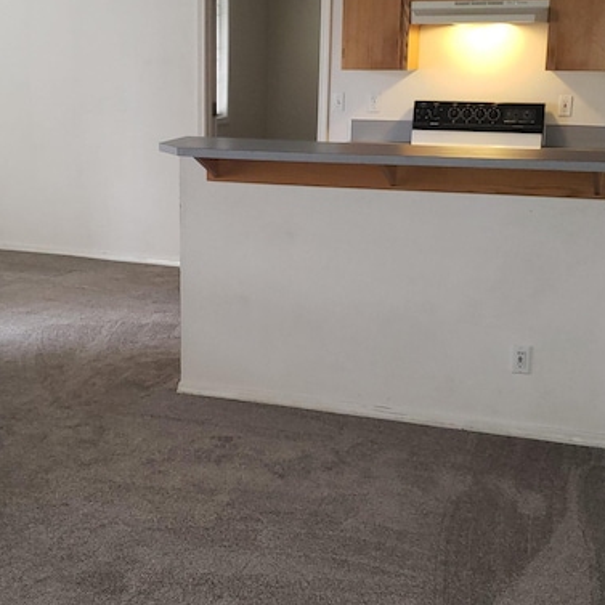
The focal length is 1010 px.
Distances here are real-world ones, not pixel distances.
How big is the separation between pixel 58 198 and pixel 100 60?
1.04 meters

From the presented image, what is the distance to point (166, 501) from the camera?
3254 millimetres

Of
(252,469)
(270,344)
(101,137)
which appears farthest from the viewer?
(101,137)

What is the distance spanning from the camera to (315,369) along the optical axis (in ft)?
13.6

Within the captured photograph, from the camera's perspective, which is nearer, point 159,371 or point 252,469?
point 252,469

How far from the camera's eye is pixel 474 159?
3.55 meters

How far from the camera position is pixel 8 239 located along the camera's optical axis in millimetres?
7503

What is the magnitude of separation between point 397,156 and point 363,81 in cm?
271

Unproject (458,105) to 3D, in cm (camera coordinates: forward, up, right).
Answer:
(605, 115, 90)

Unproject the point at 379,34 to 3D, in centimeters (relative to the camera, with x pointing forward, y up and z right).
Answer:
(601, 155, 44)

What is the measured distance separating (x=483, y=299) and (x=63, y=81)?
4.21 m

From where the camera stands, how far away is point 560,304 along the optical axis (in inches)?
149

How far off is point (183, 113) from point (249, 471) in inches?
147

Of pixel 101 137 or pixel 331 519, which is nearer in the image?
pixel 331 519

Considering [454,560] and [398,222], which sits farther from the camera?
[398,222]

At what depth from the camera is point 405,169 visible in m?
3.87

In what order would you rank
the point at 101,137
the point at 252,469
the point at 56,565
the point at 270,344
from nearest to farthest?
the point at 56,565 → the point at 252,469 → the point at 270,344 → the point at 101,137

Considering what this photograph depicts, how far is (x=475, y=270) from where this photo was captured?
3.87 meters

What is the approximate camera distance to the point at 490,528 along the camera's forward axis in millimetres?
3136

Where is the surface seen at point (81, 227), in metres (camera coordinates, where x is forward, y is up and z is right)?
(7.24, 0.54, -1.60)

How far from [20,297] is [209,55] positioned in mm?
1999

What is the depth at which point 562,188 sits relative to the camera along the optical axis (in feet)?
12.2

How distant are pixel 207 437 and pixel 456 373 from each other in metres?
0.99
